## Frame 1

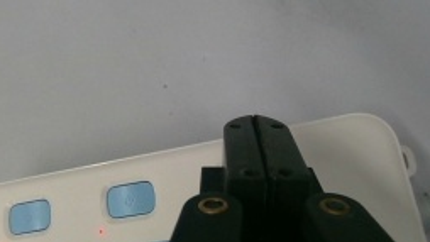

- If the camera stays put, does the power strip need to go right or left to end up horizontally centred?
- right
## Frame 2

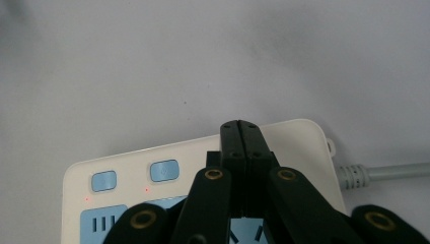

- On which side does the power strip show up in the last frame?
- left
